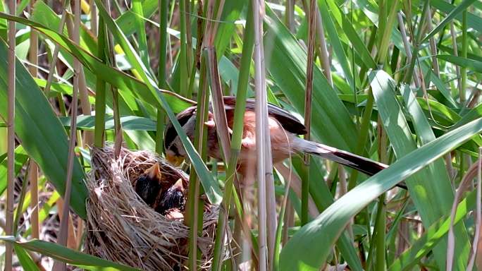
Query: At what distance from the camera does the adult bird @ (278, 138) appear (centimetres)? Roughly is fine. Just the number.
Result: 71
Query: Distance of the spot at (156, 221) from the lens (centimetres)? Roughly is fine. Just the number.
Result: 62
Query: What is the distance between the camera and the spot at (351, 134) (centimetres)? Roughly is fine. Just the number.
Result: 66
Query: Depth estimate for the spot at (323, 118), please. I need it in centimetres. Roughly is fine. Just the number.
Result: 66
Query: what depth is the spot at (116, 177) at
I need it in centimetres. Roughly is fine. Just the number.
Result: 64
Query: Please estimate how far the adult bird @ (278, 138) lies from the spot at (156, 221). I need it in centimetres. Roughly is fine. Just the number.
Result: 12
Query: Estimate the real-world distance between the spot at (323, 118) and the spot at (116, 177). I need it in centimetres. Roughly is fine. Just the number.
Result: 14
